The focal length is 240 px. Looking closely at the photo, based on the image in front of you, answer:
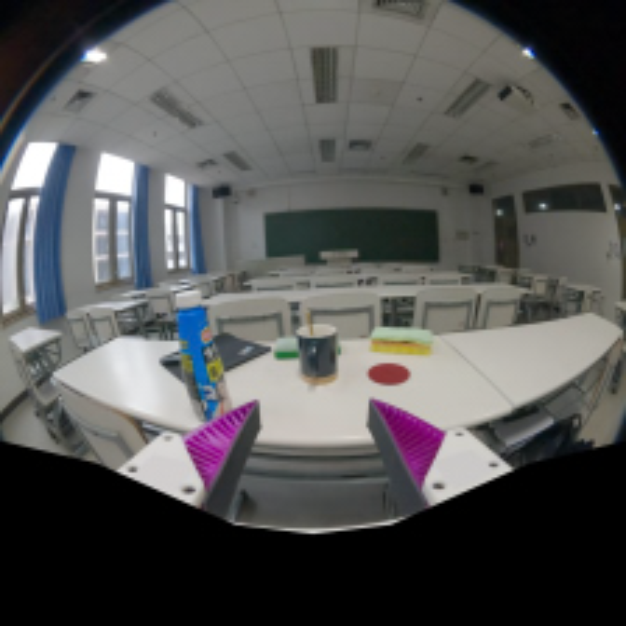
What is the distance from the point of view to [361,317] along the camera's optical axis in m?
1.245

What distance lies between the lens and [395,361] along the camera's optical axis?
0.533m

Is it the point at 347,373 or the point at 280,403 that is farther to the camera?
the point at 347,373

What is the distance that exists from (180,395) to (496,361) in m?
0.712

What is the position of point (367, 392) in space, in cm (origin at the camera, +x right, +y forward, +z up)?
(9.9, 42.5, -14.8)

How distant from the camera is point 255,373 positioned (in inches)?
20.62

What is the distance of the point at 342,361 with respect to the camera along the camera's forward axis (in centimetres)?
55.8

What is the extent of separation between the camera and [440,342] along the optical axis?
61.4 centimetres

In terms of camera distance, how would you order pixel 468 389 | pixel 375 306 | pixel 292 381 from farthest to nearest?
pixel 375 306 → pixel 292 381 → pixel 468 389

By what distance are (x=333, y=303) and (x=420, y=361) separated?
737mm

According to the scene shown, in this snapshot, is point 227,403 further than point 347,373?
No

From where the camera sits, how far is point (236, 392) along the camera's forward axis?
0.441 meters

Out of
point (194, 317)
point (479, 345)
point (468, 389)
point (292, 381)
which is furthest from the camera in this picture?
point (479, 345)

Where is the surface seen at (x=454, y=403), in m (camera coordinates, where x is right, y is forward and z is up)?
(0.242, 0.349, -0.158)

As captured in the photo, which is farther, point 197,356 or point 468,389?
point 468,389

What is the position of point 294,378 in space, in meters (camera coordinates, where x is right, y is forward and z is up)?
(-0.038, 0.493, -0.138)

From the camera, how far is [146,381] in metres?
0.461

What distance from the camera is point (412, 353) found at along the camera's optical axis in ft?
1.849

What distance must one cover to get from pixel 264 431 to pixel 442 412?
11.26 inches

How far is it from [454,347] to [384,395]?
297 mm

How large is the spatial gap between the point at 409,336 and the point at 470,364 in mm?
172

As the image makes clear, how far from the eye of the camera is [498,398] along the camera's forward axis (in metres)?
0.329

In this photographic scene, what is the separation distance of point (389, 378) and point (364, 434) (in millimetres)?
174
